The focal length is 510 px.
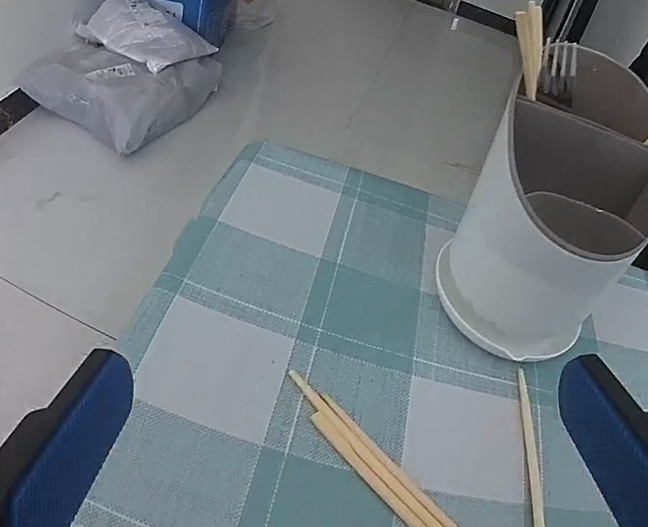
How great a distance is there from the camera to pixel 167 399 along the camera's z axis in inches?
9.67

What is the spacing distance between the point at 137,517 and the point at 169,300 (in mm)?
128

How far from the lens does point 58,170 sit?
92.0cm

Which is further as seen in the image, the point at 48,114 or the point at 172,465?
the point at 48,114

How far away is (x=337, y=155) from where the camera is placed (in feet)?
3.820

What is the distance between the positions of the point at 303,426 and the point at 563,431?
16.3 cm

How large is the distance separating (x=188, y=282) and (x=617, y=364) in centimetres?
30.6

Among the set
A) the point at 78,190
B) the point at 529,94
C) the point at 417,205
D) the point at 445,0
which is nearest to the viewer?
the point at 529,94

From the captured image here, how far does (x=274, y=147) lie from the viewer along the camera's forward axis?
1.353 feet

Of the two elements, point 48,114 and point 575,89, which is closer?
point 575,89

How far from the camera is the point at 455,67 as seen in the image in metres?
1.717

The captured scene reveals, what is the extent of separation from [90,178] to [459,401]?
88.0 centimetres

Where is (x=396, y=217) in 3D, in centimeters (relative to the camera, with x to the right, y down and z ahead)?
(5.6, -3.5, 38.9)

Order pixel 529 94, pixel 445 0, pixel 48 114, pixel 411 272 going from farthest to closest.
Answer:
pixel 445 0, pixel 48 114, pixel 411 272, pixel 529 94

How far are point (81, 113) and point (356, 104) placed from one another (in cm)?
73.3

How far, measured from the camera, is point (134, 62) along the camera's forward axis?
1.022 meters

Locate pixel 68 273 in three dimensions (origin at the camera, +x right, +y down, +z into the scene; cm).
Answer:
(-42.6, 2.4, 77.3)

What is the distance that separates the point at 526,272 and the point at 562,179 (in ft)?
0.218

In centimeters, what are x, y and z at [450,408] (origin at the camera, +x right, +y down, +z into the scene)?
(7.3, 8.5, 28.2)

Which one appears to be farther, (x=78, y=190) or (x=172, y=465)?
(x=78, y=190)

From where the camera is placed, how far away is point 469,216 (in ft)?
0.989

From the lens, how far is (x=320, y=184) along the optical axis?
39.5 centimetres

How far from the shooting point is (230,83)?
1.280 meters
